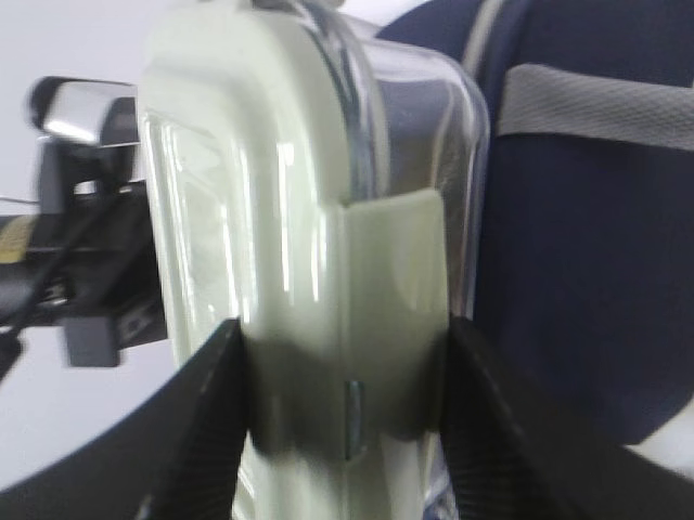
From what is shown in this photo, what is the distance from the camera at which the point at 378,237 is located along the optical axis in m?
0.09

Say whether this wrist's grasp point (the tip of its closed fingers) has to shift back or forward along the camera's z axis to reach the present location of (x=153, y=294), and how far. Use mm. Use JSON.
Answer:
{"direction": "forward", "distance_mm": 126}

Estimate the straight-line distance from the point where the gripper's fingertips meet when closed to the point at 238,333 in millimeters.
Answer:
27

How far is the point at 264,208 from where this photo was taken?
0.317 ft

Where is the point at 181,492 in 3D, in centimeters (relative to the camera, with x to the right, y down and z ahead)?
(-2.1, 3.1, 6.6)

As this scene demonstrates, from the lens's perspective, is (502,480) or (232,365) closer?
(502,480)

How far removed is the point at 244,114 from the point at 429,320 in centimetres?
5.1

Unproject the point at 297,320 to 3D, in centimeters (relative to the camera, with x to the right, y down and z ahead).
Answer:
(-0.9, 1.4, 9.6)

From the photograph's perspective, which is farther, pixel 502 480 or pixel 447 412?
pixel 447 412

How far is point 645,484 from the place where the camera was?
0.06m

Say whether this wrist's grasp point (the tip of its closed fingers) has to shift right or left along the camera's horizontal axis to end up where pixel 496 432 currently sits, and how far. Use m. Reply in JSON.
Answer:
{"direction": "right", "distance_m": 0.022}

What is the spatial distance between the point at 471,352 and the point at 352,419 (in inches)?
0.97

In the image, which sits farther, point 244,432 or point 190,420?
point 244,432

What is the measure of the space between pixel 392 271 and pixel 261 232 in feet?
0.08

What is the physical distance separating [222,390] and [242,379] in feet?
0.04

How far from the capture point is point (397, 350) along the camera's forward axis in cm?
9.4

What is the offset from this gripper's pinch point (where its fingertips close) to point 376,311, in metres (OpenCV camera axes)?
(0.006, -0.013, -0.031)

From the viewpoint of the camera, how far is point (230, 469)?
0.09 m

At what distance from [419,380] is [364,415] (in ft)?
0.04

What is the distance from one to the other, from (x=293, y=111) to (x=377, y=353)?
0.04m

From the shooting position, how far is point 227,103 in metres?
0.10

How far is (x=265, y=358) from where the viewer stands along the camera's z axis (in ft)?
0.34

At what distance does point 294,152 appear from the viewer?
0.09m

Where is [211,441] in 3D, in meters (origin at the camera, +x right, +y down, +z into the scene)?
(-0.021, 0.031, 0.082)

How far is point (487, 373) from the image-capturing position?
8.9cm
